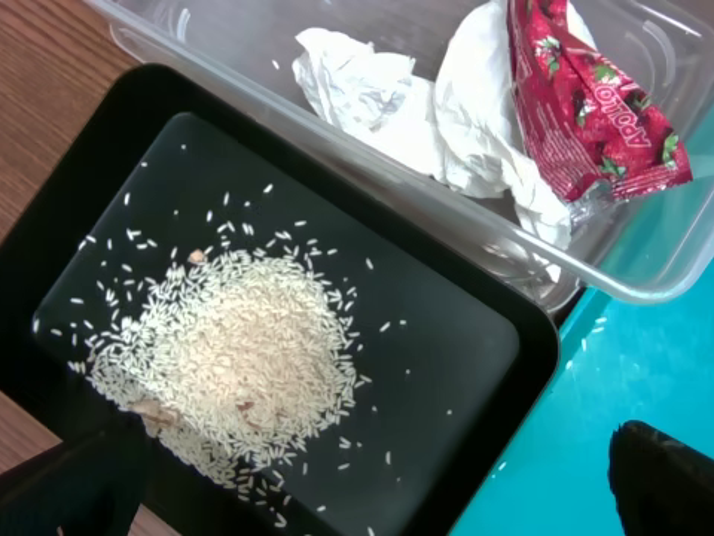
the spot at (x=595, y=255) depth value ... 25.0 cm
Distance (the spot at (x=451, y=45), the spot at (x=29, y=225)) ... 24.2 cm
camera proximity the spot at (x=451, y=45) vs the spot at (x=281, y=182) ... the spot at (x=451, y=45)
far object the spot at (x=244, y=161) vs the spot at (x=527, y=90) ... the spot at (x=244, y=161)
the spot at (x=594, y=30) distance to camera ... 26.9 cm
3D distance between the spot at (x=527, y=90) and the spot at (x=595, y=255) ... 9.4 cm
